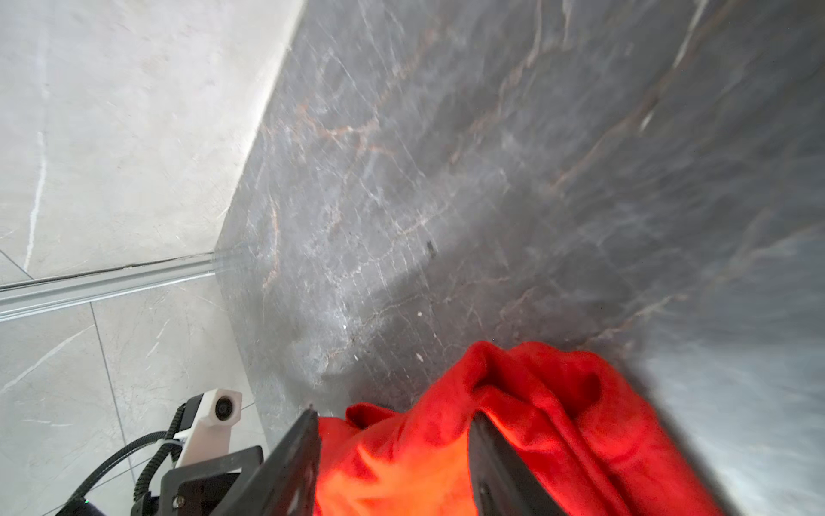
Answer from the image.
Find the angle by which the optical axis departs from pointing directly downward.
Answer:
44°.
